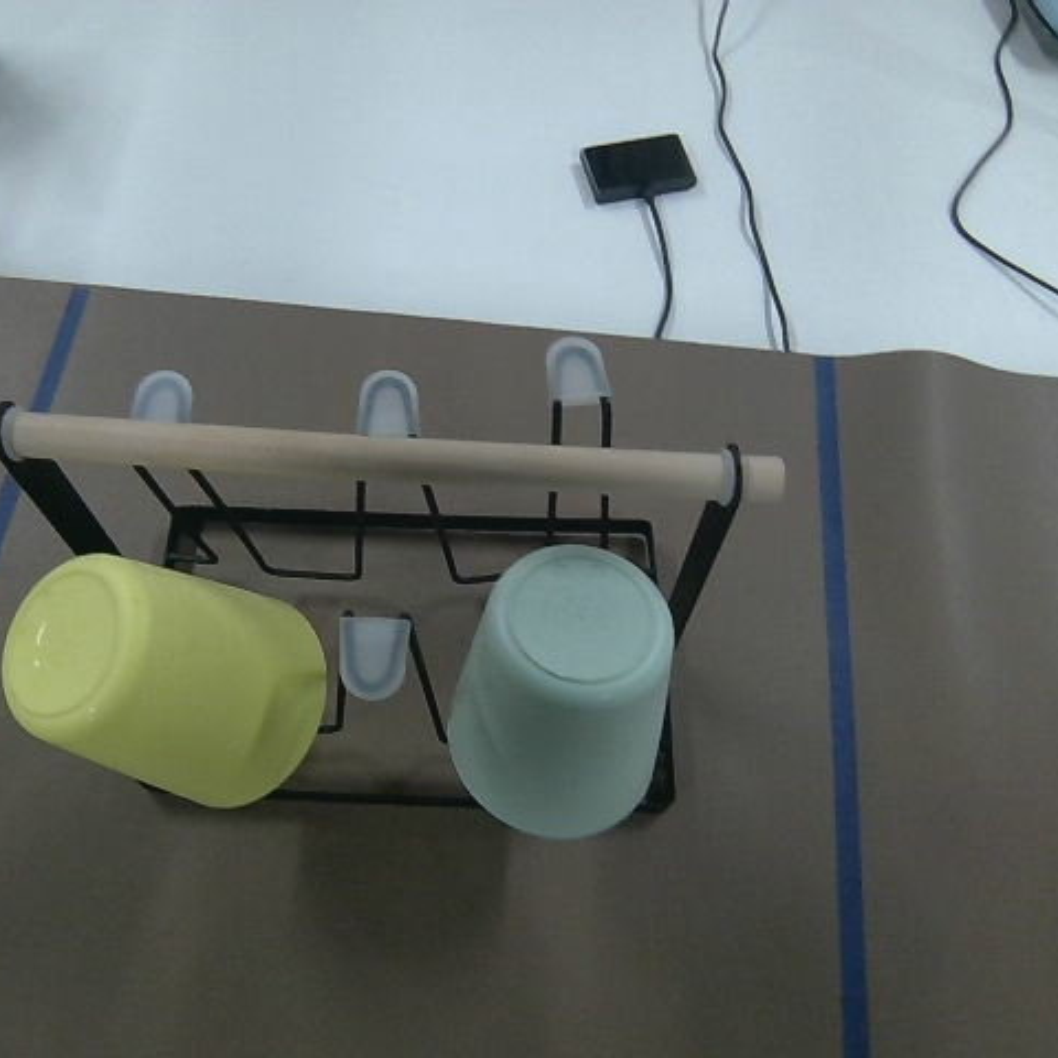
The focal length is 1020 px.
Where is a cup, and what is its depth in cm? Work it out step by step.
Pixel: (565, 682)
Opposite edges: (463, 671), (664, 711)
Size in the image = sqrt((664 - 463)^2 + (711 - 671)^2) = 205 px
Actual size: about 6.5 cm
Depth = focal length * actual size / size in the image = 1020 * 6.5 / 205 = 32.3 cm
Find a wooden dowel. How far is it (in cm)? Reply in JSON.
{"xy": [124, 441], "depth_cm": 31.3}
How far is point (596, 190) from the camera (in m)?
0.723
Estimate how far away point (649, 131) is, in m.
0.759
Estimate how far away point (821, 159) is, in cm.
74.8
